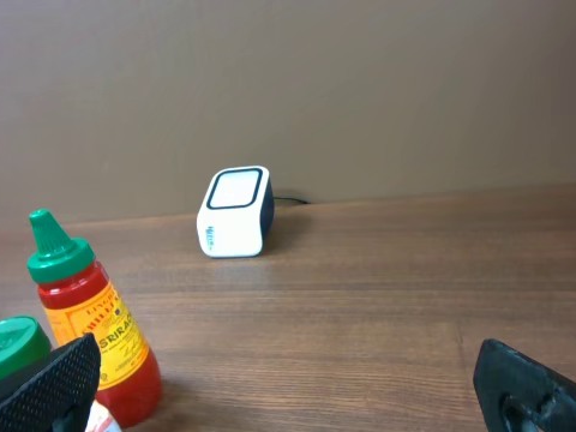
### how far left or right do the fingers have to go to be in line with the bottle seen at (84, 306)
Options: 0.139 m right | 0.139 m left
0.139 m left

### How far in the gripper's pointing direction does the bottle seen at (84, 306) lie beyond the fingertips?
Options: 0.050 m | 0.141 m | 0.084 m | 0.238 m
0.141 m

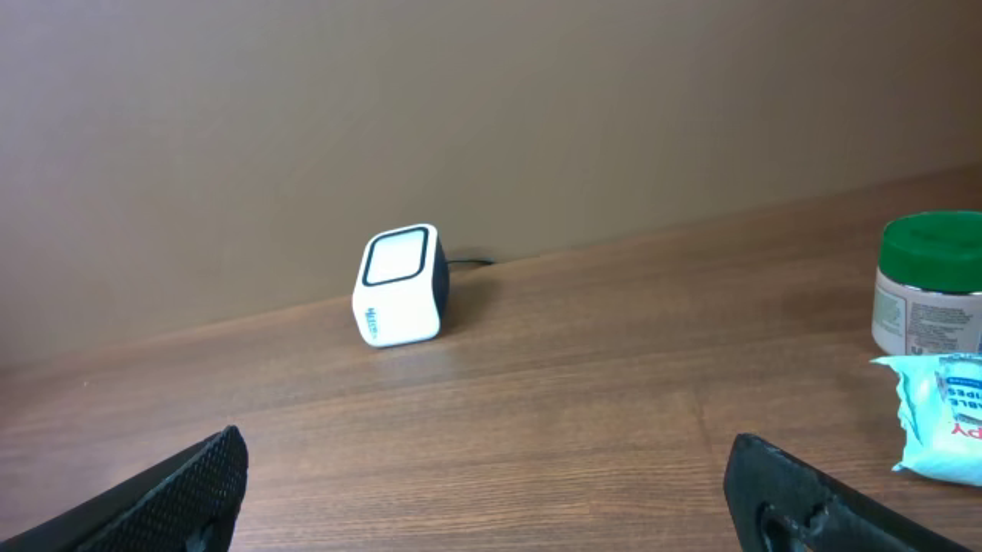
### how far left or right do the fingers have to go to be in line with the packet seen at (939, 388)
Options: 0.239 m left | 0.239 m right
0.239 m right

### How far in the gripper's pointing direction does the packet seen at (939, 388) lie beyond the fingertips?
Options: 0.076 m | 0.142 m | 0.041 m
0.142 m

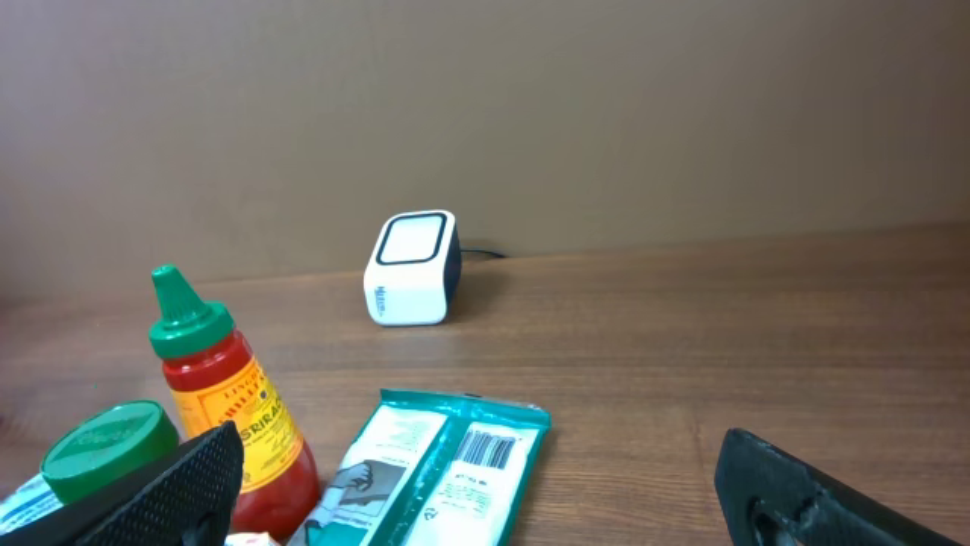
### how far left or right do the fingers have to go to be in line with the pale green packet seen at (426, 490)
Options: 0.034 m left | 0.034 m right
0.034 m left

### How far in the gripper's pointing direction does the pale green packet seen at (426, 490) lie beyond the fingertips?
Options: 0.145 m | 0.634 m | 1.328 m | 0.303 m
0.145 m

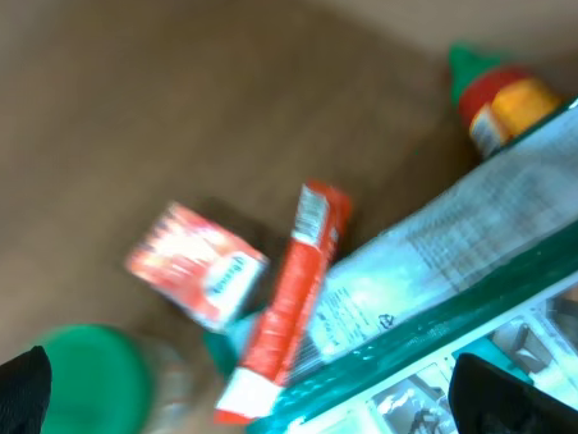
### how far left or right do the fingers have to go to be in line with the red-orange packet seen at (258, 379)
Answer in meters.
0.004 m right.

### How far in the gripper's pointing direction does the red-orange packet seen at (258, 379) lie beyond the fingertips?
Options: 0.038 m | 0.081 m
0.081 m

